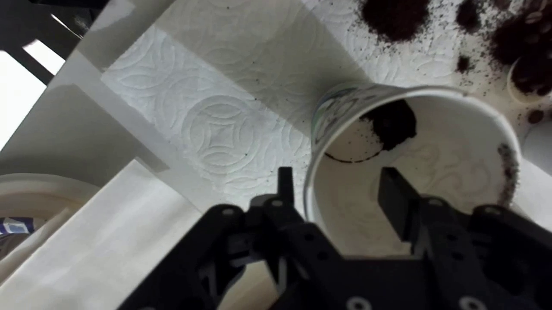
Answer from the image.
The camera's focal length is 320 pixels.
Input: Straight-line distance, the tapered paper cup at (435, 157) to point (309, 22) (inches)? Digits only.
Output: 4.6
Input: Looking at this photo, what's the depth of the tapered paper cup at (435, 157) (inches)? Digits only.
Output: 6.9
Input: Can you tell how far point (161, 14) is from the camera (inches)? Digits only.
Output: 8.2
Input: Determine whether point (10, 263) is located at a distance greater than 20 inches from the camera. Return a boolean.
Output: false
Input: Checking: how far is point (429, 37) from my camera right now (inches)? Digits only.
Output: 8.4
